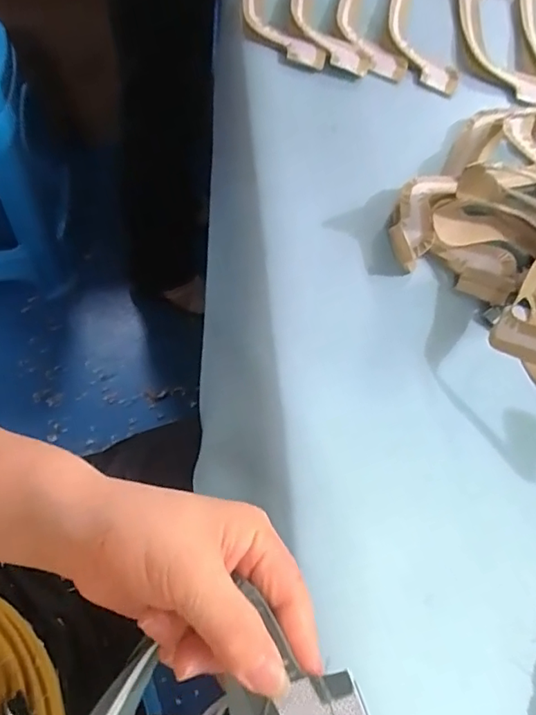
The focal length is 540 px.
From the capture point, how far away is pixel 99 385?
3.973 feet

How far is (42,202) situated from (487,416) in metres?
1.535

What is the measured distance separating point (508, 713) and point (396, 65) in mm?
577

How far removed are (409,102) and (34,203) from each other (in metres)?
1.319

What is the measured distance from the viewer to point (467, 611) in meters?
0.313

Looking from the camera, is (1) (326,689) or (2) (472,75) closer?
(1) (326,689)

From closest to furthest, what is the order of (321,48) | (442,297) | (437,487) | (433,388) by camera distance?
(437,487), (433,388), (442,297), (321,48)

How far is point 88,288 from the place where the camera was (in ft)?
4.083

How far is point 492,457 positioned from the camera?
1.206 ft

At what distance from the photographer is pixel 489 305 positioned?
0.433 m

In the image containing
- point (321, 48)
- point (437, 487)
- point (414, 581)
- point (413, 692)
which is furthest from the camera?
point (321, 48)

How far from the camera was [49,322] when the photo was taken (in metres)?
1.214

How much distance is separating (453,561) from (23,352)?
44.07 inches

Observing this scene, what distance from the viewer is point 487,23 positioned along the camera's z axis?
2.193 ft

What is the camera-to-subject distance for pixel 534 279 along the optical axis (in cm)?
41.9

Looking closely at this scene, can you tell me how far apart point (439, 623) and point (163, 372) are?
39.00 inches

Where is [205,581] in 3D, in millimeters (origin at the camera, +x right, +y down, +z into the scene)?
(-23, 81, 187)

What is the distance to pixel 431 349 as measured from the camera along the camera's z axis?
410mm

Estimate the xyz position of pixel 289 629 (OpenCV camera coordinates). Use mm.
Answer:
(8, 105, 200)

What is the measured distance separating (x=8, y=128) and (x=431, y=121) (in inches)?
29.42

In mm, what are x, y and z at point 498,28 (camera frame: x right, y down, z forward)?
(253, -360, 661)
